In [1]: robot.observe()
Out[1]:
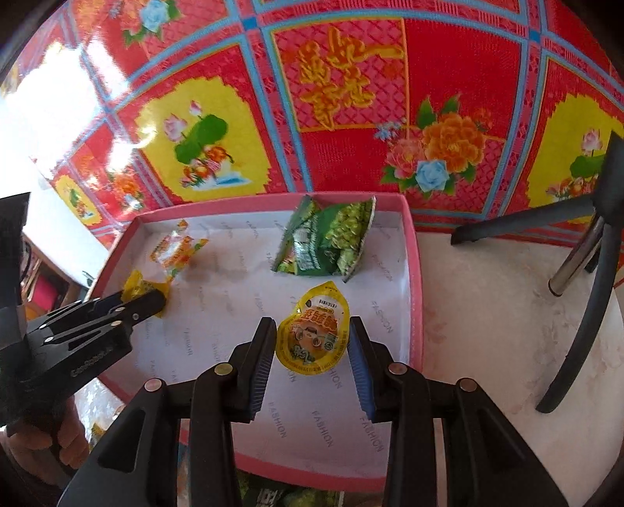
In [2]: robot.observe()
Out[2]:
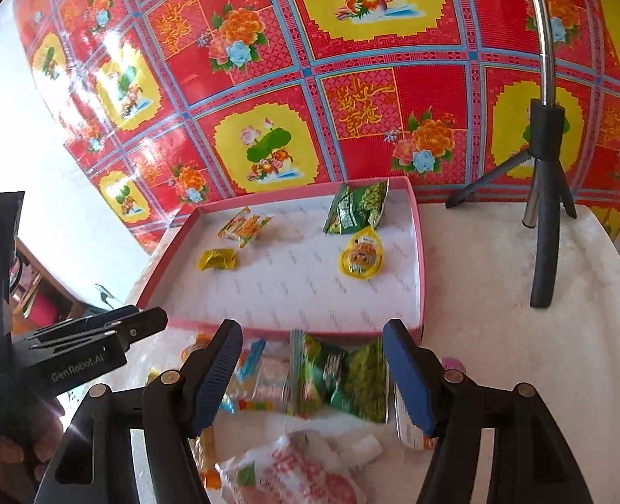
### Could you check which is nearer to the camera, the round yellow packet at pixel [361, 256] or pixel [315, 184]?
The round yellow packet at pixel [361, 256].

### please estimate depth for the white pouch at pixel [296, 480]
11.0 centimetres.

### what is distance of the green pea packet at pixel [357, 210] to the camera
25.0 centimetres.

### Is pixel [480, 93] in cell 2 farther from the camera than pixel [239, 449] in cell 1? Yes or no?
Yes.

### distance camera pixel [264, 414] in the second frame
16.7 centimetres.

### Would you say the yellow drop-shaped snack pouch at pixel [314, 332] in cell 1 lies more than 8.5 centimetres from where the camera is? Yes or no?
Yes.

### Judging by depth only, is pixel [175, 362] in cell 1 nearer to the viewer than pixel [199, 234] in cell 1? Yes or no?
Yes.

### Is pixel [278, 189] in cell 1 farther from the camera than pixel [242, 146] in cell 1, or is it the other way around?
Pixel [278, 189] in cell 1.

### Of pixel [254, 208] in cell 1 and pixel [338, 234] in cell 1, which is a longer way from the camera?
Pixel [254, 208] in cell 1.

